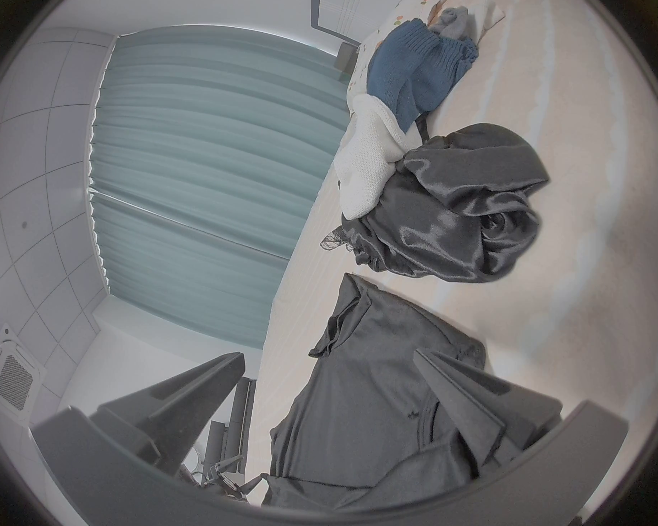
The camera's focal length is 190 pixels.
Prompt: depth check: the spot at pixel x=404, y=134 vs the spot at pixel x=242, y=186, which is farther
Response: spot at pixel x=242, y=186

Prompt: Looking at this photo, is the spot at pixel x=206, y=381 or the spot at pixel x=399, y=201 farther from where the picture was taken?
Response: spot at pixel x=399, y=201

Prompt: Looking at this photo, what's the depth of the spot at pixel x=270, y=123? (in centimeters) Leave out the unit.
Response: 116.2

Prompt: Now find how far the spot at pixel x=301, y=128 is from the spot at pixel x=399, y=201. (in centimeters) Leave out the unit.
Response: 144.6

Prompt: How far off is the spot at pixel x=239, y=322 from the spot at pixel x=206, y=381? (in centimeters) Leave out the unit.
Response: 243.7

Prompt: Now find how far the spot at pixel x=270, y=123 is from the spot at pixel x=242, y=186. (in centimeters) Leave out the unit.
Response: 54.5

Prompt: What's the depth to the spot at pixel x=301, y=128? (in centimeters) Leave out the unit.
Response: 121.6

